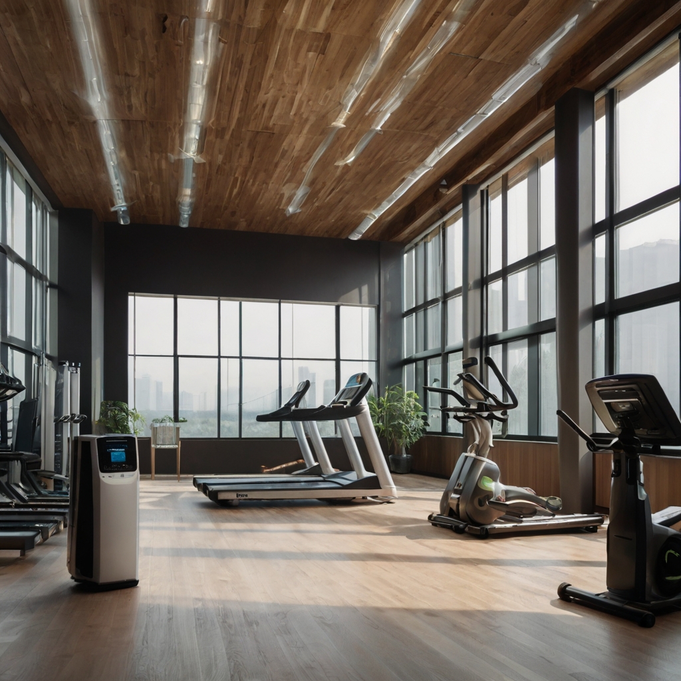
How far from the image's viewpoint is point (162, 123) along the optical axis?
7.00m

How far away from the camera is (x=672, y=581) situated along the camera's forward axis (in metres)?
3.14

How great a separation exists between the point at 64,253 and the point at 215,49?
205 inches

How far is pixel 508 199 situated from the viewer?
869cm

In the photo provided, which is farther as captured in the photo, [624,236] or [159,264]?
[159,264]

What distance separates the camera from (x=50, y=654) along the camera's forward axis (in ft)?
8.12

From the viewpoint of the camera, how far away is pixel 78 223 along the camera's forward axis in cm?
986

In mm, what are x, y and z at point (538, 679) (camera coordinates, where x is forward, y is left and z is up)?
(2258, -652, -1116)

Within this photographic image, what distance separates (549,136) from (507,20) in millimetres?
2468

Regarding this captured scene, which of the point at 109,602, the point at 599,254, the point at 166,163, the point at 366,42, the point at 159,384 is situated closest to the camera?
the point at 109,602

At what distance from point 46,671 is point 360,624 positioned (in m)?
1.21

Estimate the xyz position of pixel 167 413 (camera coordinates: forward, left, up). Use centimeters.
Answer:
(1088, 275, -116)

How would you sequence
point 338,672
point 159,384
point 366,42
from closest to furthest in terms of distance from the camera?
point 338,672 < point 366,42 < point 159,384

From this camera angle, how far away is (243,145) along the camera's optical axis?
7.71 metres

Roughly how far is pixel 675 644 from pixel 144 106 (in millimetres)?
6095

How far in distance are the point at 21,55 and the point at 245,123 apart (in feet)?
7.12

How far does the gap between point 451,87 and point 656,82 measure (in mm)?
1778

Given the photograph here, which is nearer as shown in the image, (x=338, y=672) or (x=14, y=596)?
(x=338, y=672)

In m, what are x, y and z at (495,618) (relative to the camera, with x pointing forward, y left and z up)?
(2.96, -0.67, -1.20)

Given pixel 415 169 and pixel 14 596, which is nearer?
pixel 14 596

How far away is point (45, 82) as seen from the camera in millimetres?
6121

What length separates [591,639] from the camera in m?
2.69

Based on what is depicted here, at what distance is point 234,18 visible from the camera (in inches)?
204
